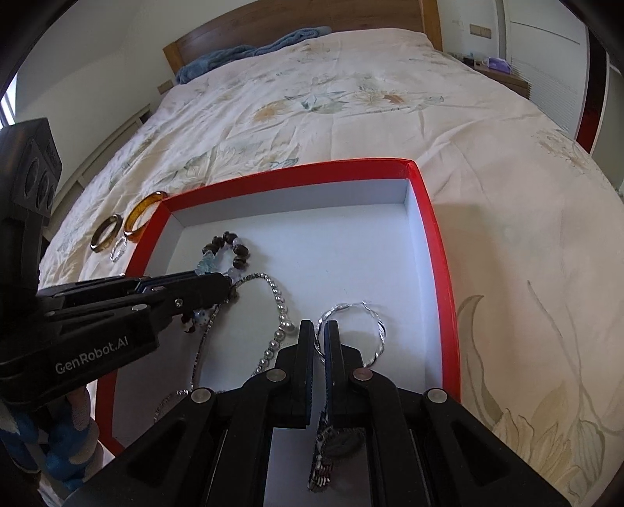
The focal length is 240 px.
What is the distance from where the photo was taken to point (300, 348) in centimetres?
9.5

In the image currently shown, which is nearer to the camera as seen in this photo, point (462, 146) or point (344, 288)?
point (344, 288)

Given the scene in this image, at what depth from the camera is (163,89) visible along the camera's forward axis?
1285 millimetres

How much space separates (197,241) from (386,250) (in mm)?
149

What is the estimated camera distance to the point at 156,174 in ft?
1.080

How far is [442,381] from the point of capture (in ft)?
0.277

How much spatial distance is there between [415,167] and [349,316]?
0.098 metres

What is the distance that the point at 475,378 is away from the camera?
0.303 ft

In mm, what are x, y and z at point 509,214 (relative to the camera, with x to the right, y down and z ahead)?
(134, -36, 126)

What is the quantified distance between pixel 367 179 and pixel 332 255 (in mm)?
55

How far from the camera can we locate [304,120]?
275 mm

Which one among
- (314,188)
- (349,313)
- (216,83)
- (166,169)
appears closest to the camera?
(349,313)

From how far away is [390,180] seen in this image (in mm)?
145

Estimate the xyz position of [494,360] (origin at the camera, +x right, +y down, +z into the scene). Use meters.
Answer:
(0.091, 0.049, 0.092)

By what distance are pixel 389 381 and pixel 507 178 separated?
182 millimetres

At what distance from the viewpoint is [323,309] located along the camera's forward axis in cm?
13.6

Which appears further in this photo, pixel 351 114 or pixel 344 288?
pixel 351 114
